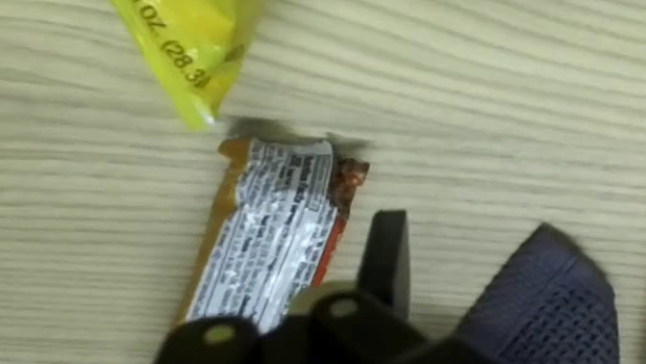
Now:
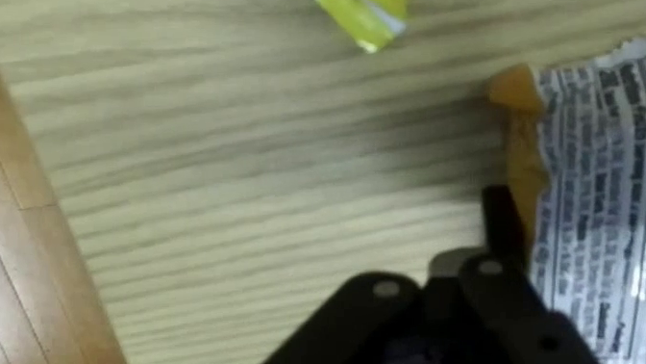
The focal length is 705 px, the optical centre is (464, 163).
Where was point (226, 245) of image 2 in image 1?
[66, 218]
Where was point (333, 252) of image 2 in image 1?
[142, 241]
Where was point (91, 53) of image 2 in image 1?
[11, 69]
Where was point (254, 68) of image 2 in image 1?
[122, 108]
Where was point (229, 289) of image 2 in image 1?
[59, 249]
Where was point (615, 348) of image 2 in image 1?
hidden
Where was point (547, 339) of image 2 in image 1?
on the gripper
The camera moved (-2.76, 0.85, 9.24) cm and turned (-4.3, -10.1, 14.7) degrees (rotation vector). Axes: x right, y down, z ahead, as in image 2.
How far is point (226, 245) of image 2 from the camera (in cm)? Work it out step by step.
In image 1: (66, 218)
Lens distortion: small
Without the rotation = (66, 218) rotated by (4.3, 10.1, -14.7) degrees = (235, 239)
Disparity in x = 235 - 226 = 9 px, too small to triangulate
Depth by eye ≈ 16.9 cm
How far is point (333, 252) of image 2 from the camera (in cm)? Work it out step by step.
In image 1: (142, 241)
Lens distortion: small
Without the rotation = (142, 241) rotated by (4.3, 10.1, -14.7) degrees = (304, 244)
Disparity in x = 304 - 333 = -29 px
Pixels from centre = 304 - 464 = -160 px
Depth = (focal length · move right - pixels from centre · move ahead) / disparity = (705 · (-2.76) - (-160) · 9.24) / (-29) = (-1945.8 - (-1478.4)) / (-29) = -467.4 / (-29) = 16.1 cm
